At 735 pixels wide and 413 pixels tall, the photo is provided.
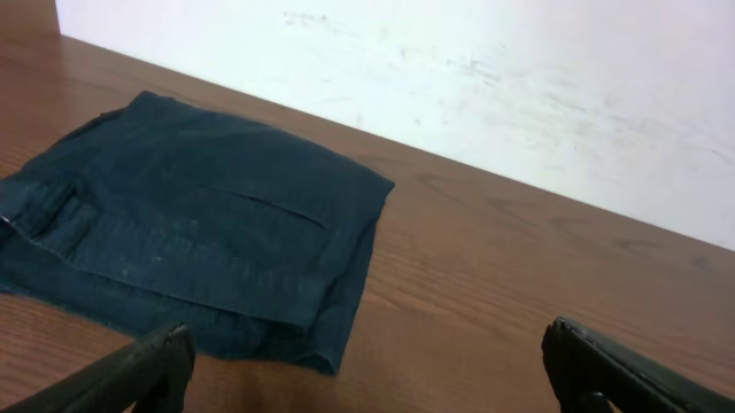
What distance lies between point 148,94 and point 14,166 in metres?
0.13

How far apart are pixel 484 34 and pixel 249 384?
491 mm

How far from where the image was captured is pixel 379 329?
29.1 cm

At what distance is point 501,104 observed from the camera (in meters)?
0.54

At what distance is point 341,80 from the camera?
0.55 metres

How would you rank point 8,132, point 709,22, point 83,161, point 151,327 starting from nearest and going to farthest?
point 151,327, point 83,161, point 8,132, point 709,22

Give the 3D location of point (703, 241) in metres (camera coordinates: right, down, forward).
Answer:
(0.564, 0.058, 0.624)

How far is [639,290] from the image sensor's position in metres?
0.44

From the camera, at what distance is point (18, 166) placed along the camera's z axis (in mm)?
322

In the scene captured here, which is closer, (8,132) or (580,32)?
(8,132)

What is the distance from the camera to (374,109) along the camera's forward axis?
0.57m

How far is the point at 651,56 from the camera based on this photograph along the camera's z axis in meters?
0.49

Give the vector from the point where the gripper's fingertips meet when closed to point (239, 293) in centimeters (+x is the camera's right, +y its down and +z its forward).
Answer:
(-8.5, 2.3, 14.9)

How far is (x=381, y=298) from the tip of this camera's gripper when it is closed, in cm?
22.7

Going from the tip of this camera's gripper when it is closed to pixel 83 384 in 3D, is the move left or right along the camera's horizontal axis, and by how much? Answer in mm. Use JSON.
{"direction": "left", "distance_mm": 47}

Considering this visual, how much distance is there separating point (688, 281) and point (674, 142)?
0.20 metres

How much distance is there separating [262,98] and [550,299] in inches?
19.09

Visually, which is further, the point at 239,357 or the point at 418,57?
the point at 418,57

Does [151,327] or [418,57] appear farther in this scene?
[418,57]

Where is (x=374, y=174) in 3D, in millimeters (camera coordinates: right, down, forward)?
(5, -35, 407)

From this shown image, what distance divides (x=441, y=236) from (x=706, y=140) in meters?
0.45

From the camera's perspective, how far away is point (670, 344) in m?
0.38

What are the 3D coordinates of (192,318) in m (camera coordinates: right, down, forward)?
(-0.112, 0.070, 0.233)

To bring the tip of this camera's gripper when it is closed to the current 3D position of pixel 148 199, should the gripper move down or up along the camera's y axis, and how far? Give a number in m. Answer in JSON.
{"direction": "up", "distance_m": 0.040}

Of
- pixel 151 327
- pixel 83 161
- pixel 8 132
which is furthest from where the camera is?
pixel 8 132

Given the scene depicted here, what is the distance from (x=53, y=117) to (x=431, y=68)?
458mm

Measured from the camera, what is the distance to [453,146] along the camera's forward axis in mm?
587
